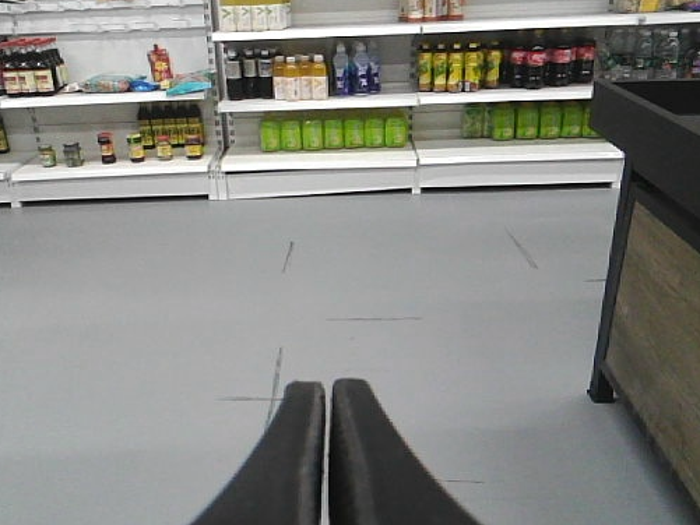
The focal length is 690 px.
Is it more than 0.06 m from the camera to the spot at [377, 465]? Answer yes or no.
Yes.

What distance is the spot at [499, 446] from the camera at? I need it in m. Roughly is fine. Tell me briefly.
Depth: 1.5 m.

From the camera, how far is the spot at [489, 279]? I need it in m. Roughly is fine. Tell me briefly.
That's 2.3 m.

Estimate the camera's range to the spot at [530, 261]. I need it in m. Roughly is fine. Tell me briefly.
Its depth is about 2.4 m.

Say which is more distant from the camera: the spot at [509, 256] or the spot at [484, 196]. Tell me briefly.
Looks like the spot at [484, 196].

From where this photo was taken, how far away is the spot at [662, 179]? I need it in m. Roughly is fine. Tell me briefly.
It's about 1.2 m away.

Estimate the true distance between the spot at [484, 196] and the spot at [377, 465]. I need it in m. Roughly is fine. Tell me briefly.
Just about 3.1 m.

